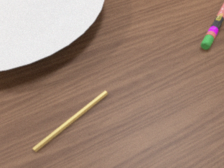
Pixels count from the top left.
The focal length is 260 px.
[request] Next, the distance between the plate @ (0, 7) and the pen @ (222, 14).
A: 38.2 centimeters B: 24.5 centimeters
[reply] B
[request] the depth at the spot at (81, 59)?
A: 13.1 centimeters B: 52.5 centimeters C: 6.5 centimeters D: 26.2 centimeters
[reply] D
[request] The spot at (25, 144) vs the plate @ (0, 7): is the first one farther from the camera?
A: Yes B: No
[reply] B
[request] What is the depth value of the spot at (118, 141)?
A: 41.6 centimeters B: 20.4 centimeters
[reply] B
